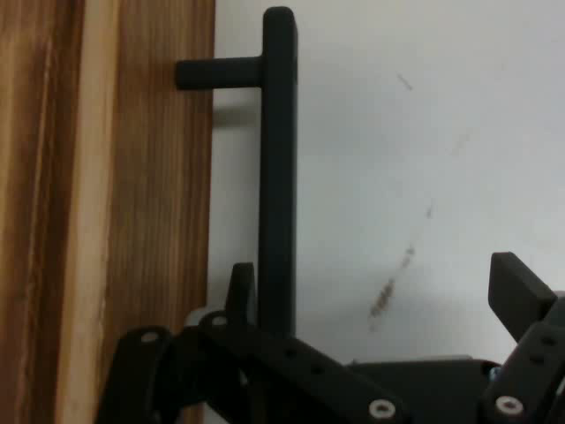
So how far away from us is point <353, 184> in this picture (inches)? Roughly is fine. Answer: 11 inches.
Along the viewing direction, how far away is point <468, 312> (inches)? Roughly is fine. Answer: 10 inches.
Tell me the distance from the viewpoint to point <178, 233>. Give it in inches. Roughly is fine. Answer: 9 inches.
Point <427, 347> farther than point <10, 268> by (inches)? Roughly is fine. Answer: 4 inches.
